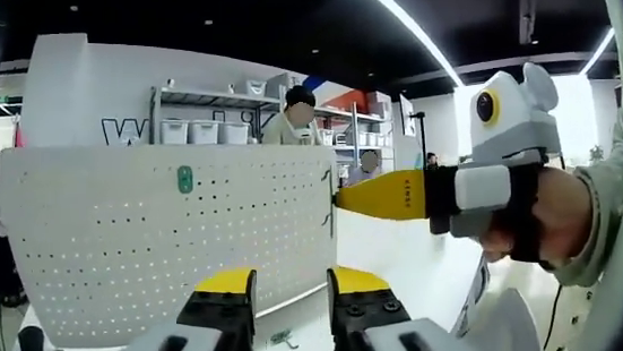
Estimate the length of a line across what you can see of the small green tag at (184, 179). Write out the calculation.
Real size ≈ 4.6 cm
Edges: (184, 165), (184, 194)
Size in pixels = 194 - 165 = 29 px
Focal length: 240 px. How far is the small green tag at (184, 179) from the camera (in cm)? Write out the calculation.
Distance = focal length · real size / size in pixels = 240 · 4.6 / 29 = 38.1 cm
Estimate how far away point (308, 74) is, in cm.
406.8
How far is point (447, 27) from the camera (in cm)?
252.9
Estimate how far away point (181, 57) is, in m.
2.684
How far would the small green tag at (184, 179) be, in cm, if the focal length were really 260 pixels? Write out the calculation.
Distance = focal length · real size / size in pixels = 260 · 4.6 / 29 = 41.2 cm
